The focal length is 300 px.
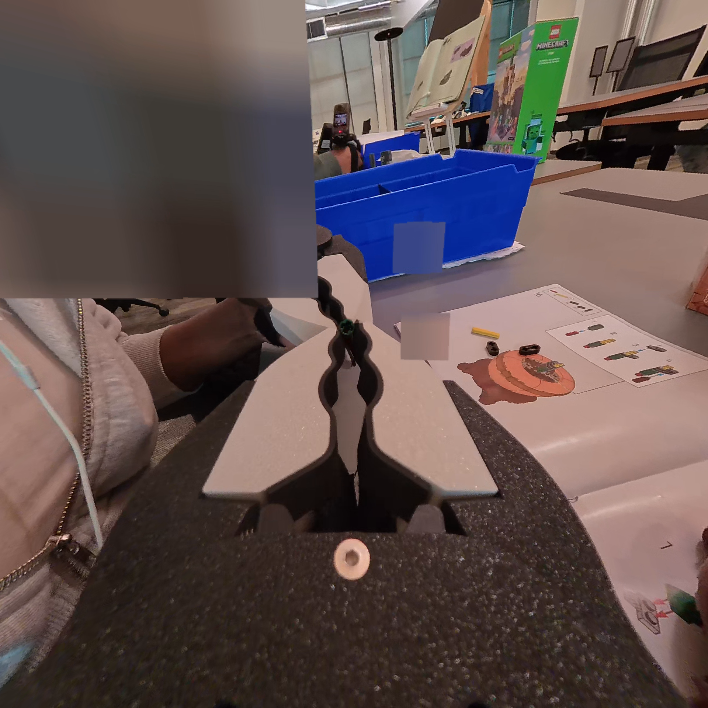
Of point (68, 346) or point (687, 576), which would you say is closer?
point (687, 576)

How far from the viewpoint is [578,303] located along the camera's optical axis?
0.917 ft

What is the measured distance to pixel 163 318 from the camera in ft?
7.447

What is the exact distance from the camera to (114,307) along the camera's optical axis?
229.5 centimetres

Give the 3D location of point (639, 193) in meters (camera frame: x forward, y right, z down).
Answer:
(0.490, 0.470, -0.264)

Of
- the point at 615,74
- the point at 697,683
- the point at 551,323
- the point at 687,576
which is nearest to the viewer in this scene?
the point at 697,683

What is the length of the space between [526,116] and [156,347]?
0.943 meters

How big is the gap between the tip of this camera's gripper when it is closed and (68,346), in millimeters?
188

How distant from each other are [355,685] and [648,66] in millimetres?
3640

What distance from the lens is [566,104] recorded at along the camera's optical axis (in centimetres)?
206.5

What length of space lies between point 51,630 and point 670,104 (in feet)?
9.281

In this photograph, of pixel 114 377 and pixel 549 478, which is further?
pixel 114 377

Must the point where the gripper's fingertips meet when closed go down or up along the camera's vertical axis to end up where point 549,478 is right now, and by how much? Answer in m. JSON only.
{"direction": "down", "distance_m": 0.038}

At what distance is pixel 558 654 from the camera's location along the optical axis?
1.58 inches

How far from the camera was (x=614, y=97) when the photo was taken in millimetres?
1734

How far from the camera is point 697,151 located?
182.6cm

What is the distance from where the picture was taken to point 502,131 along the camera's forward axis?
0.805 m

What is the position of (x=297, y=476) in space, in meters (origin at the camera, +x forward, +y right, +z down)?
(0.066, -0.012, 0.027)

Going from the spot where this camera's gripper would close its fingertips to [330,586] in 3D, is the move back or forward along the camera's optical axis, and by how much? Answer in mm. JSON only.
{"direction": "back", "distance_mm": 97}

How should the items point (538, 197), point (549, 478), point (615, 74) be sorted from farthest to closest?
point (615, 74) → point (538, 197) → point (549, 478)

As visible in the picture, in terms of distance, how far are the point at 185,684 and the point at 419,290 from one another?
0.358 metres

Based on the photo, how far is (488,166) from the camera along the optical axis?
42.6 cm

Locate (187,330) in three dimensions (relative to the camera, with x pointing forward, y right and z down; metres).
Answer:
(0.299, -0.168, -0.024)

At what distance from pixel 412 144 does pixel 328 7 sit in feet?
19.015

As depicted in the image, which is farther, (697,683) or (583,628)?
(697,683)

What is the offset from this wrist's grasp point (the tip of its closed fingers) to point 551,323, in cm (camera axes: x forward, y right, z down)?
(12.1, 17.7, -1.7)

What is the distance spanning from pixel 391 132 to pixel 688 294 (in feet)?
5.322
